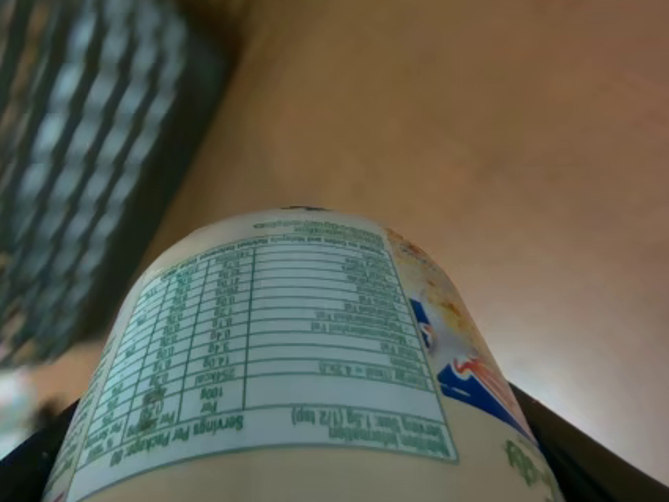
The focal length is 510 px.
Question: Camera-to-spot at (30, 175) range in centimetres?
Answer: 30.2 centimetres.

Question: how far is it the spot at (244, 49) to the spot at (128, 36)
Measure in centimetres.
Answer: 9.4 centimetres.

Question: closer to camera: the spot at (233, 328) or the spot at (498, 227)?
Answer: The spot at (233, 328).

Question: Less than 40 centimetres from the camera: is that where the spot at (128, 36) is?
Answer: Yes.

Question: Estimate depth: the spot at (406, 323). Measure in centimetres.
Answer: 7.2 centimetres.

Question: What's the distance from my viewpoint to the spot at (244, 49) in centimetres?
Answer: 36.9 centimetres.

